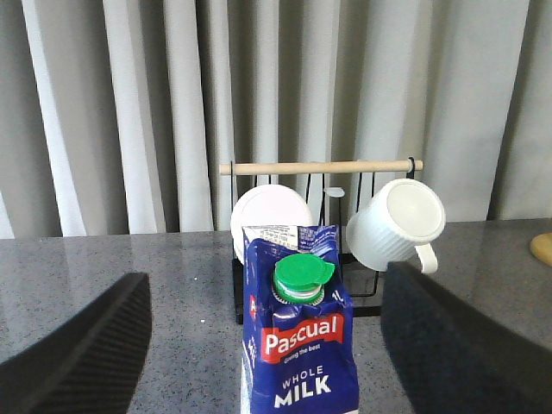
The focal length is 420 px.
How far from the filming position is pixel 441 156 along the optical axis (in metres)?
0.736

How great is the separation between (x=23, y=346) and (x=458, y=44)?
717mm

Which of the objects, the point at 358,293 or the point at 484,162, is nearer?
the point at 358,293

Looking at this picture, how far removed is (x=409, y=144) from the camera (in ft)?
2.337

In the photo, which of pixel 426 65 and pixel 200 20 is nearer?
pixel 200 20

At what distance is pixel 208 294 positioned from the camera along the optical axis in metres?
0.549

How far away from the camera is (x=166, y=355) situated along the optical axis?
448 mm

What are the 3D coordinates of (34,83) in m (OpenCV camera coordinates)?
(-0.370, -0.160, 0.650)

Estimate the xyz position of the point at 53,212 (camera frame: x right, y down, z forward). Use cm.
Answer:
(-37.7, 4.2, 71.9)

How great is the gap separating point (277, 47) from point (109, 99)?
27.3cm

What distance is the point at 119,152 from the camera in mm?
693

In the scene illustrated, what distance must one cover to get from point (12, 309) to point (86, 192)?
20.7 cm

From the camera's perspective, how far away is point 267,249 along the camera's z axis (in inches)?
10.32

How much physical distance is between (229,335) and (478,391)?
17.22 inches

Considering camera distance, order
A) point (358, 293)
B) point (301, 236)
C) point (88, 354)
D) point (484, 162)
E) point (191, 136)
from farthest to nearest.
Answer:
point (484, 162) > point (191, 136) > point (358, 293) > point (301, 236) > point (88, 354)

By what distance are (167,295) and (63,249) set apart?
0.727 feet

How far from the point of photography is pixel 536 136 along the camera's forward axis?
2.347 ft

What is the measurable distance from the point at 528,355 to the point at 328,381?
201 millimetres

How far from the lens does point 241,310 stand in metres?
0.504

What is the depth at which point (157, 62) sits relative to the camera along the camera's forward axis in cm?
63.7

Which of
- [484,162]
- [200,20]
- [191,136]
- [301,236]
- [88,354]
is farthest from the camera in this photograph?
[484,162]

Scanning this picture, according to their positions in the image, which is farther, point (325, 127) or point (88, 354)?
point (325, 127)

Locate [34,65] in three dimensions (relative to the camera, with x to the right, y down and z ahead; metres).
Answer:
(-0.339, -0.172, 0.597)
